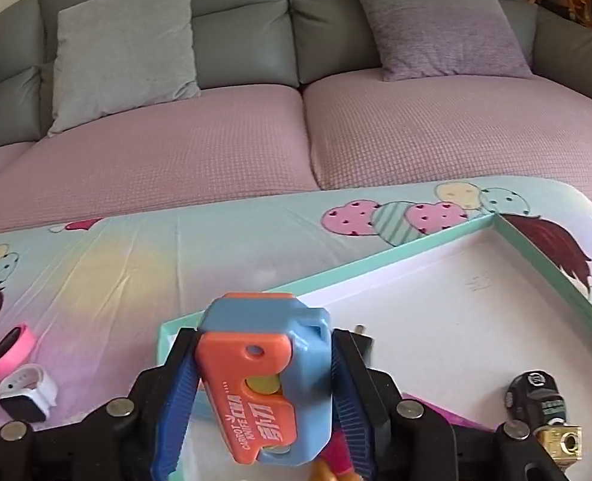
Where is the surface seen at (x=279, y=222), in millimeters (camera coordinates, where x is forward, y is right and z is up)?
(368, -16, 18)

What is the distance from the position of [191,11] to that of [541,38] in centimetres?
100.0

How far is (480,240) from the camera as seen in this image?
29.7 centimetres

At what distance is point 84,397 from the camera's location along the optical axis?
0.229m

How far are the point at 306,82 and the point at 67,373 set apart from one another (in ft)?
2.848

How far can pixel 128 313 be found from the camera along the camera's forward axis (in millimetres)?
292

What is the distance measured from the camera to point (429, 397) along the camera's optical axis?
0.207 m

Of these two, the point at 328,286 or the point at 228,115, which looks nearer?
the point at 328,286

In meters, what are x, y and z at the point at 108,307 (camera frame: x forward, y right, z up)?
(0.299, -0.168, -0.061)

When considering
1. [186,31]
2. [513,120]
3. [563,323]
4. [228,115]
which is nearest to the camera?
[563,323]

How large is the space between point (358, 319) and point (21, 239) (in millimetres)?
443

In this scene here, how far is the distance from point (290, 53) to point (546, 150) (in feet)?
2.206

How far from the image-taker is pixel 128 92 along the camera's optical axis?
734 mm

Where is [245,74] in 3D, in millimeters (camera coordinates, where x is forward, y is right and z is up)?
(860, -122, 421)

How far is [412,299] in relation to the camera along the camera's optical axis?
270 millimetres

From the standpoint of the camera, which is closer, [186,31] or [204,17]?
[186,31]

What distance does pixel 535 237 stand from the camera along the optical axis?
29.7 cm

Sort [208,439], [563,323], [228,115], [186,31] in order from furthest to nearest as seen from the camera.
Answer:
1. [186,31]
2. [228,115]
3. [563,323]
4. [208,439]

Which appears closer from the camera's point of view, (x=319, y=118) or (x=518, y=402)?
(x=518, y=402)

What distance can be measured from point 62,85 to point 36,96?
285 mm

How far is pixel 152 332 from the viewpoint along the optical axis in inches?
10.85

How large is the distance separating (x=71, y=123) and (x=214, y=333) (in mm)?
876

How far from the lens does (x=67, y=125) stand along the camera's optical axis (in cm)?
74.0
